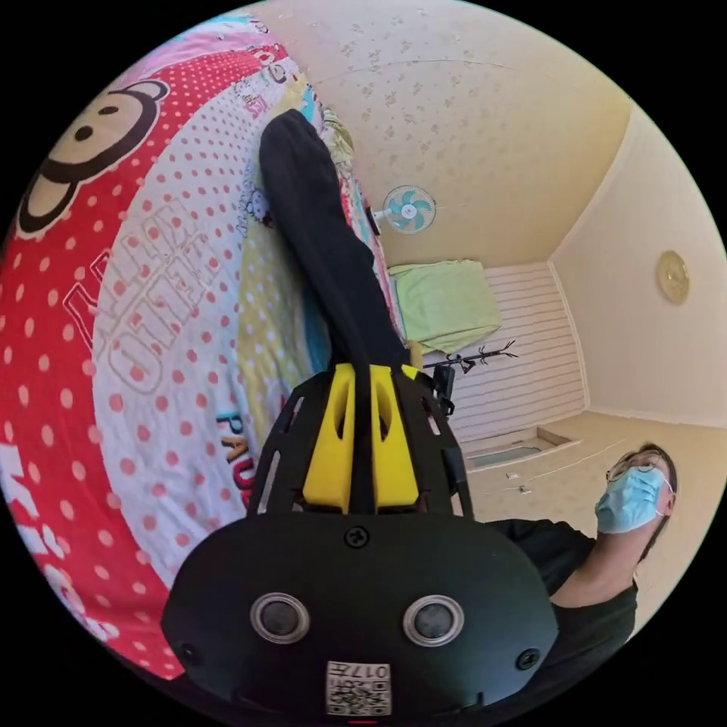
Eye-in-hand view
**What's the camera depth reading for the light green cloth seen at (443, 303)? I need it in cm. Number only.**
207

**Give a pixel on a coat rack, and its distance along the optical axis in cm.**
(474, 360), 218 centimetres

